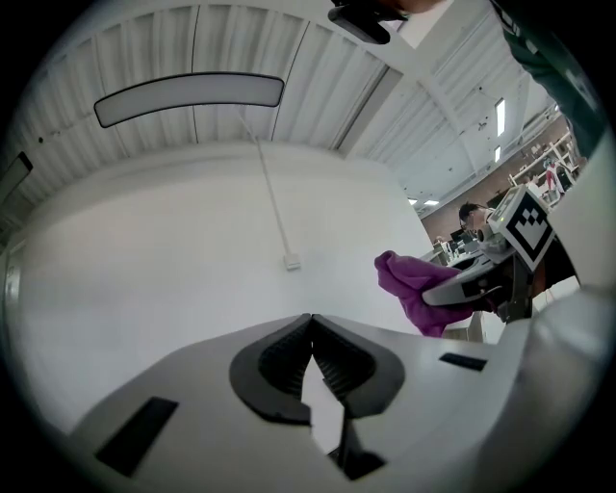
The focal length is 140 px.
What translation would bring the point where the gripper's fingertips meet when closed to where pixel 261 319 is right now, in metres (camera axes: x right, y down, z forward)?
(-0.235, 0.306, 0.528)

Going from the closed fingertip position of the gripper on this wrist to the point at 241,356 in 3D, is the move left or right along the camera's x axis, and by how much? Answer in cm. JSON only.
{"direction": "left", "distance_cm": 4.0}

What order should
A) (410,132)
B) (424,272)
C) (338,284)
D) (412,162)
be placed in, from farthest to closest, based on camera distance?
1. (412,162)
2. (410,132)
3. (338,284)
4. (424,272)

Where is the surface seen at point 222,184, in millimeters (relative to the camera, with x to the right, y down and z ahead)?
(-568, -402, 844)

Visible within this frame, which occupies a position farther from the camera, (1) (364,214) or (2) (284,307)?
(1) (364,214)

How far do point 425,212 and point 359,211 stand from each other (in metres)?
4.67

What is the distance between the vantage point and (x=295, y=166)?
1149 millimetres

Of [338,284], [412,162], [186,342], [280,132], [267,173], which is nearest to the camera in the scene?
[186,342]

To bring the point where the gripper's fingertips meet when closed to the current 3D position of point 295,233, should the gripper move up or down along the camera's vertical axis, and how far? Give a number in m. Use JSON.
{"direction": "up", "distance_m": 0.123}

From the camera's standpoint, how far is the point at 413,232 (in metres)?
1.42

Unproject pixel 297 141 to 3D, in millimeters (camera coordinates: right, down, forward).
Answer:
(-109, -1074, 1315)

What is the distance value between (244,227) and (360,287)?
80.1 centimetres

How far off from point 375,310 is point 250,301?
77.5cm

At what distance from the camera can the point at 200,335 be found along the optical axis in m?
0.51

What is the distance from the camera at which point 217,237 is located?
2.335ft

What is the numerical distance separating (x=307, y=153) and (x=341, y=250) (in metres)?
1.02

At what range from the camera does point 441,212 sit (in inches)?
147.24

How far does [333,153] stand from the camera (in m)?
1.47

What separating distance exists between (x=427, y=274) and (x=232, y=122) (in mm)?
1524

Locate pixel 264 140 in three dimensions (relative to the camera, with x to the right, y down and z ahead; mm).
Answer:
(-420, -997, 1176)

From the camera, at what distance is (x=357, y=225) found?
1105mm

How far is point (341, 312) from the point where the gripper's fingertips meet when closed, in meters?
0.78

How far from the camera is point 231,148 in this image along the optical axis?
1000 mm

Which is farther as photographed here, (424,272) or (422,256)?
(422,256)

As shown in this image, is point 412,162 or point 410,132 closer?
point 410,132

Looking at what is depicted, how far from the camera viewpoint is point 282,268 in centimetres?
77.5

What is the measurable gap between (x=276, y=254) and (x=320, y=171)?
0.89 m
